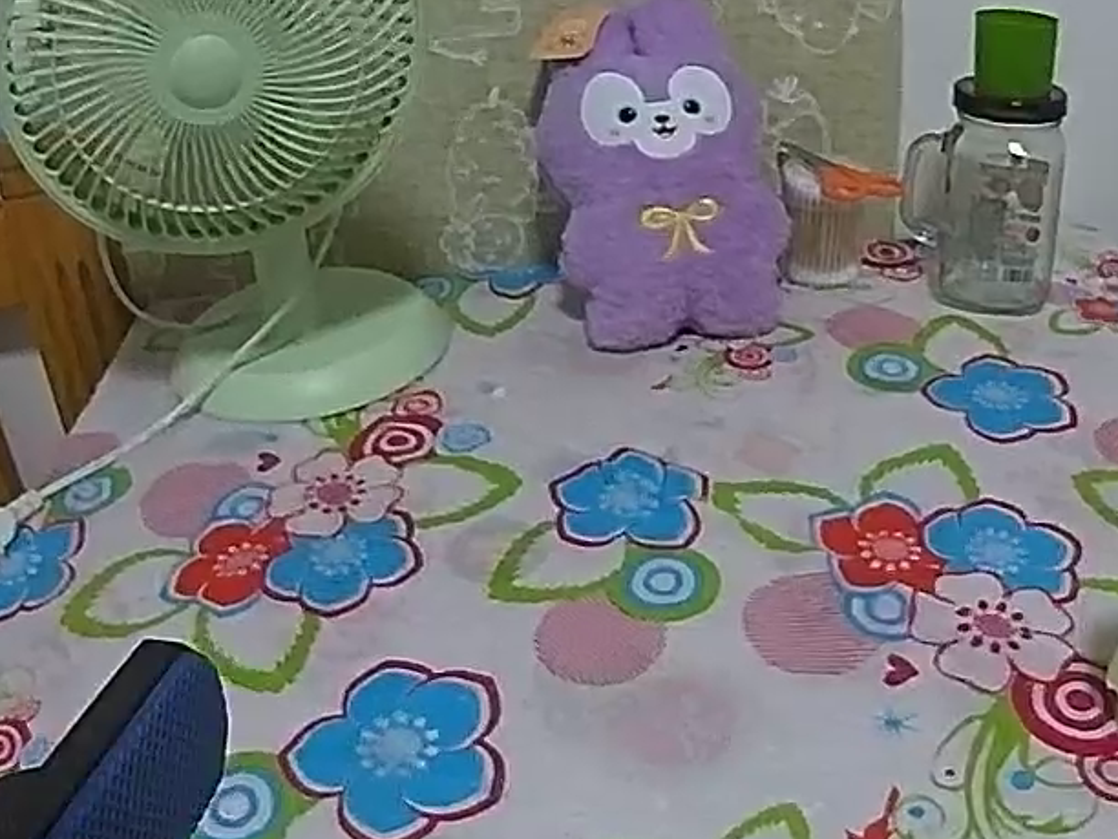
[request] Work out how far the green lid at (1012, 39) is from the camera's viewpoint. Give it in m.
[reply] ~0.640 m
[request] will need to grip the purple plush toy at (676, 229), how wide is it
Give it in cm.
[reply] ~12.4 cm
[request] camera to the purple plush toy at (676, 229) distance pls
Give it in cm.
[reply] ~65.5 cm
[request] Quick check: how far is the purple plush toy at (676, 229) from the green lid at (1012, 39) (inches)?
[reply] ~9.2 in
